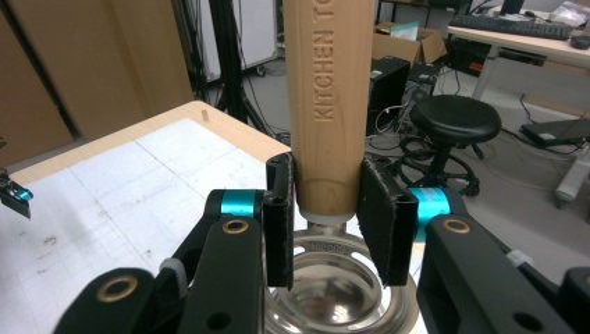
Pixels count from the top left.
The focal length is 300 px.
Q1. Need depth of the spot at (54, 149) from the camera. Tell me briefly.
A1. The estimated depth of the spot at (54, 149) from the camera is 1.69 m.

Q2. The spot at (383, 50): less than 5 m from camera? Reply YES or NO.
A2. YES

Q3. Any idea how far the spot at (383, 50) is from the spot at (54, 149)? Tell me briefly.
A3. Measured point to point, the spot at (383, 50) and the spot at (54, 149) are 2.49 m apart.

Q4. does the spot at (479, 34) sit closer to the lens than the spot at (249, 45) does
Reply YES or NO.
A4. YES

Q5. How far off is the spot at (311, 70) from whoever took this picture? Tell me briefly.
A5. From where the picture was taken, the spot at (311, 70) is about 0.09 m away.

